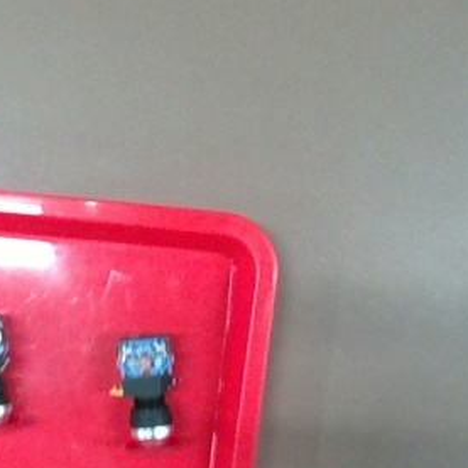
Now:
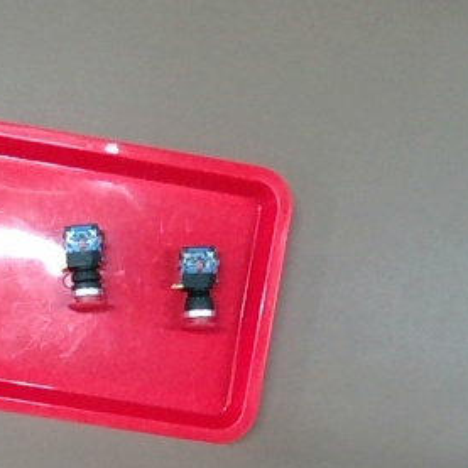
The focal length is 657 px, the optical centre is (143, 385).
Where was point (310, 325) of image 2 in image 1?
[314, 425]
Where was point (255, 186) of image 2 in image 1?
[224, 241]
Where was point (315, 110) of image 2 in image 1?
[307, 115]
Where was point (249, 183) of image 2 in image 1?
[214, 237]
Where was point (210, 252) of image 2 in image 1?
[160, 344]
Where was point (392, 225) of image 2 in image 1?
[428, 276]
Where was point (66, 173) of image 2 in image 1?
out of view
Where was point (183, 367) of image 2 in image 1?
out of view
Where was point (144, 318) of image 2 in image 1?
[78, 433]
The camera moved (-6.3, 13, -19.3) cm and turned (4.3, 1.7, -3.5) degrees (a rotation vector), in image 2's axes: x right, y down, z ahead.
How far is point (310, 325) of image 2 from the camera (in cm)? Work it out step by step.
Match in image 1: (314, 425)
Lens distortion: small
Corrected for the turn = (314, 425) rotated by (-4.3, -1.7, 3.5) degrees = (290, 484)
Parallax in y = 484 - 325 = 159 px
Pixels from centre = 484 - 385 = 99 px
Depth = (focal length * move down - pixels from centre * move ahead) / parallax = (657 * 13 - 99 * (-19.3)) / 159 = (8541 - (-1910.7)) / 159 = 10451.7 / 159 = 65.7 cm
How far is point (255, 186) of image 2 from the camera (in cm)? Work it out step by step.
Match in image 1: (224, 241)
Lens distortion: small
Corrected for the turn = (224, 241) rotated by (-4.3, -1.7, 3.5) degrees = (210, 297)
Parallax in y = 297 - 186 = 111 px
Pixels from centre = 297 - 385 = -88 px
Depth = (focal length * move down - pixels from centre * move ahead) / parallax = (657 * 13 - (-88) * (-19.3)) / 111 = (8541 - 1698.4) / 111 = 6842.6 / 111 = 61.6 cm
